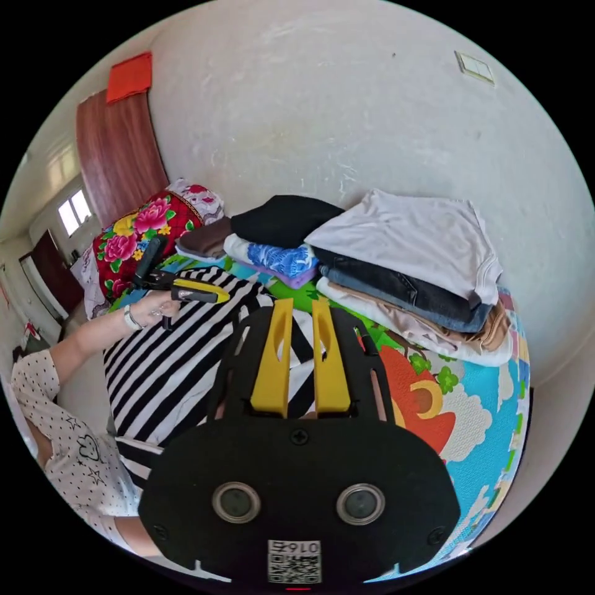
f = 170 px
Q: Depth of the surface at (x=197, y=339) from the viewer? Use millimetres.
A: 499 millimetres
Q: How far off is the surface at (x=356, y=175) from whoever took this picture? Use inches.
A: 24.0 inches
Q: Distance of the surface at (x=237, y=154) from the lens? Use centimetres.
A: 81.9 centimetres
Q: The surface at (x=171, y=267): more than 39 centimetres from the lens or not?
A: Yes
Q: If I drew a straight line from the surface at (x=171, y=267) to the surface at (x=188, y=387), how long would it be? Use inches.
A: 32.3 inches
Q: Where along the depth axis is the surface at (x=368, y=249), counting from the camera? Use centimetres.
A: 37.9 centimetres
